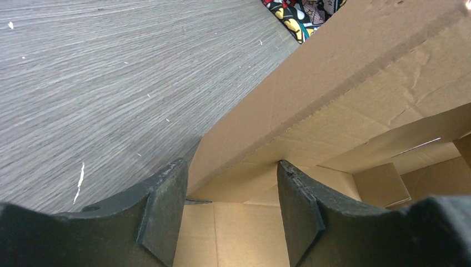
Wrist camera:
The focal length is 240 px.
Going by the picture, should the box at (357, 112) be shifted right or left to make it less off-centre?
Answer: left
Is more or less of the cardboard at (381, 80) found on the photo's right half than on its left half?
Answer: more
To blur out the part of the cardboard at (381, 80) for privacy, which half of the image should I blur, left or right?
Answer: right
